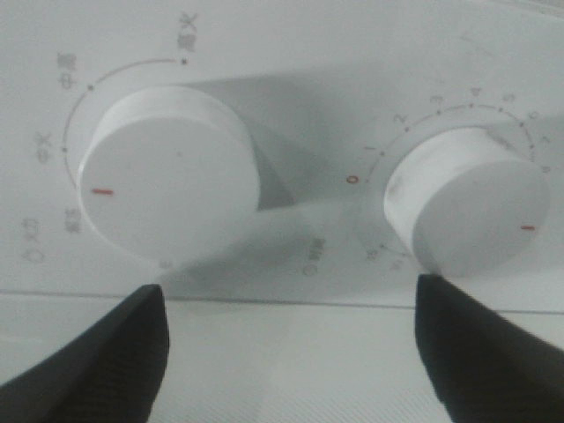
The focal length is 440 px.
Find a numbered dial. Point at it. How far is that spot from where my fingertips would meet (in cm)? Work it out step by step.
Where the fingertips would meet: pixel (283, 309), depth ≈ 12.0 cm
Numbered dial: pixel (467, 207), depth ≈ 10.9 cm
Ahead = object depth - fingertip depth = 10.9 - 12.0 = -1.1 cm
Right of the fingertips ≈ 4.5 cm
Down from the fingertips ≈ -2.8 cm
Distance = √(ahead² + right² + down²) = √((-1.1)² + 4.5² + (-2.8)²) = 5.4 cm
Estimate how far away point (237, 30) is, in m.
0.093
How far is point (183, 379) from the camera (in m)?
0.157
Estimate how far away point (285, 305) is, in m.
0.144
